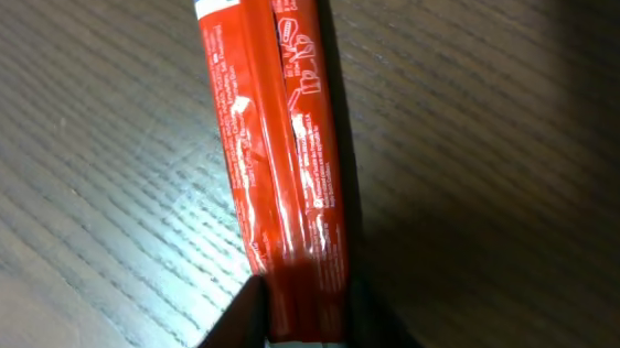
In this image, the depth of the red sachet near (279, 142) is roughly 3.4 inches.
Between the surface at (387, 216) and the surface at (92, 306), the object deeper in the scene is the surface at (92, 306).
The surface at (35, 254) sits deeper in the scene than the surface at (434, 187), by 1.0 inches.
The surface at (249, 46) sits 3.3 inches from the camera.
As far as I can tell, the surface at (455, 339) is 3.7 inches from the camera.
